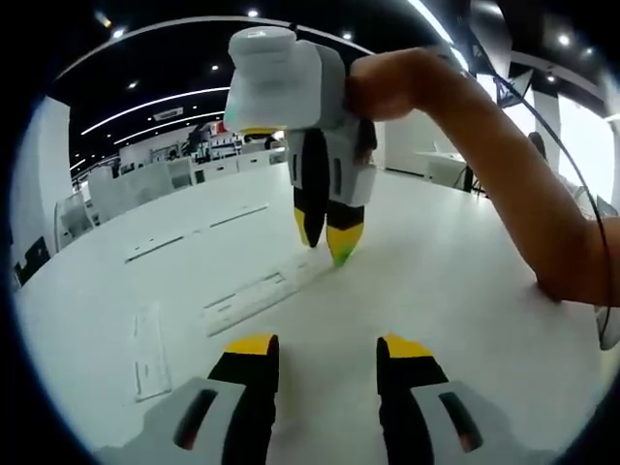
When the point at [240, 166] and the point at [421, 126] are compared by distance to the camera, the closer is the point at [240, 166].
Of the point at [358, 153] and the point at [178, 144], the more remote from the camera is the point at [178, 144].
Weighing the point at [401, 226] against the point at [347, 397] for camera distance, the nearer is the point at [347, 397].
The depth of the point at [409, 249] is 227 millimeters.
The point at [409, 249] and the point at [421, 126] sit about 4704 millimeters from each other.
